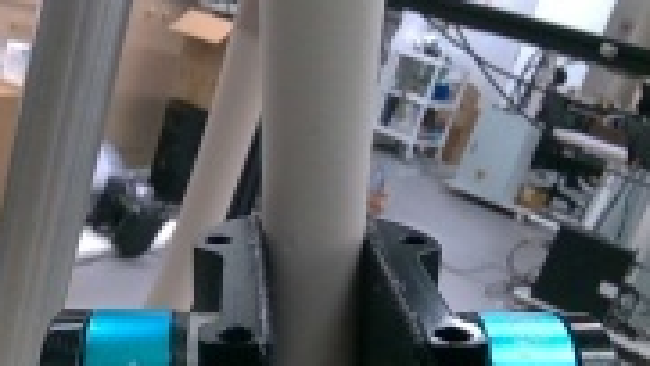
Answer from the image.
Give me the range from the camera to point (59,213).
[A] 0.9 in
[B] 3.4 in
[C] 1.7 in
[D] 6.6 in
[D] 6.6 in

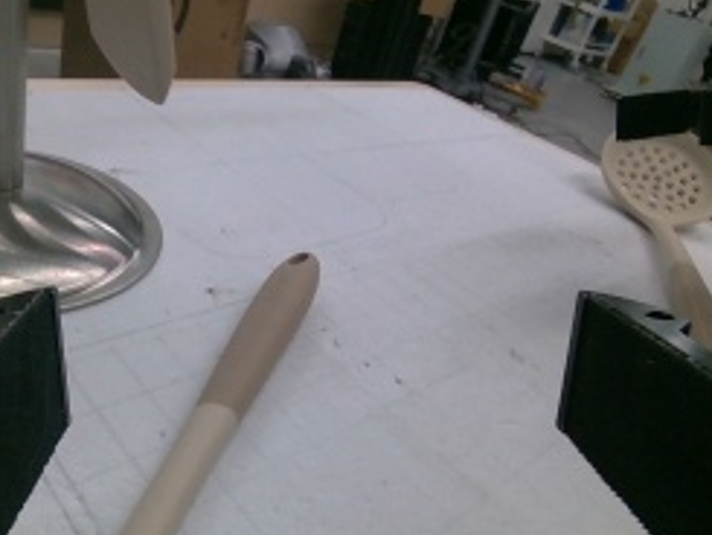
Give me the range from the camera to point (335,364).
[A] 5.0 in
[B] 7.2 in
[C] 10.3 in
[C] 10.3 in

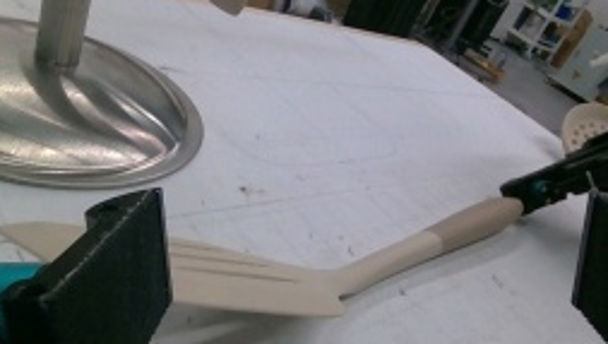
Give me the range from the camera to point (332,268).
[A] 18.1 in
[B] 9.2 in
[B] 9.2 in

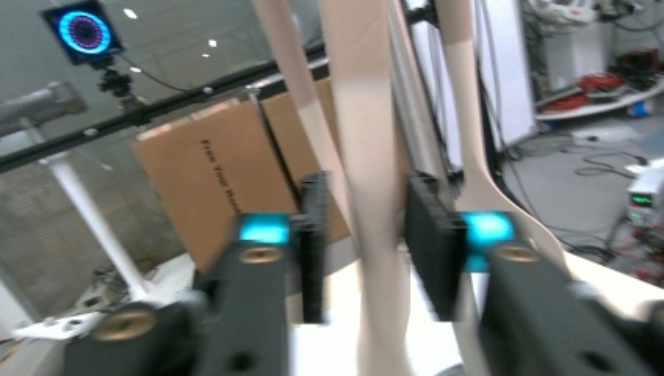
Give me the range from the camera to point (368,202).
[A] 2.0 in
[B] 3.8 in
[B] 3.8 in

